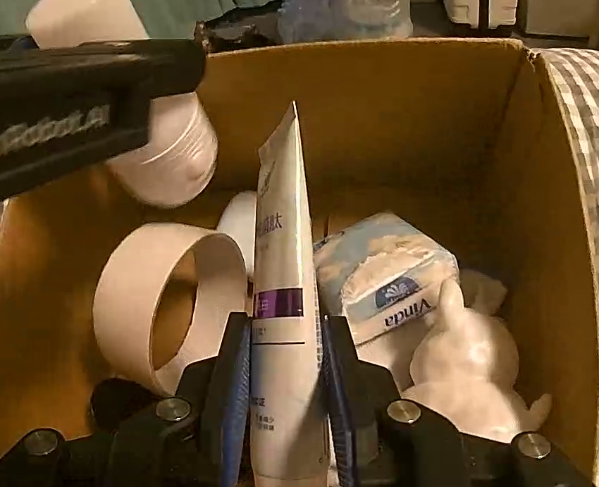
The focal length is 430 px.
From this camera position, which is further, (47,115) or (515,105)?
(515,105)

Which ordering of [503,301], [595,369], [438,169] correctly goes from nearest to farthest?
[595,369] → [503,301] → [438,169]

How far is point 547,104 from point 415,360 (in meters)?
0.103

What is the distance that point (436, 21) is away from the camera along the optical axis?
1.489 metres

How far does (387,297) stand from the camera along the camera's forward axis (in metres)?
0.150

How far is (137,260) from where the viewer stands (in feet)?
0.474

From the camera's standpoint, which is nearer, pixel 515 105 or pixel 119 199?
pixel 515 105

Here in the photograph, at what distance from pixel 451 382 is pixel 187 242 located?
10.2cm

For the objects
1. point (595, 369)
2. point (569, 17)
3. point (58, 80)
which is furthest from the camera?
point (569, 17)

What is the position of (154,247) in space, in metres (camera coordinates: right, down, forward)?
(-0.051, 0.002, 0.148)

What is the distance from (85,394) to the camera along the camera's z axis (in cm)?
17.5

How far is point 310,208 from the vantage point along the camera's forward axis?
8.88 inches

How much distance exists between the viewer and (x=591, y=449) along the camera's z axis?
8.9cm

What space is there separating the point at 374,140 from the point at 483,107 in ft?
0.171

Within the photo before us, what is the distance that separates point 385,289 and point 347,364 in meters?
0.060

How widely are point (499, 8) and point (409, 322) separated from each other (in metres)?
1.572

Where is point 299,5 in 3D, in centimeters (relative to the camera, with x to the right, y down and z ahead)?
(0.6, -91.0, 148.1)

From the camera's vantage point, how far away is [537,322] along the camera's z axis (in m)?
0.140

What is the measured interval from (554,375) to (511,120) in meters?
0.105

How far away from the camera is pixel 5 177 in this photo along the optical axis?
7.1 centimetres

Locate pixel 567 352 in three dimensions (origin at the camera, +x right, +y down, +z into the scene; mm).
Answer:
(84, 35, 114)

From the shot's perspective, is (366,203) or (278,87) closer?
(278,87)

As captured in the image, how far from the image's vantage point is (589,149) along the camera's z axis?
21.1cm
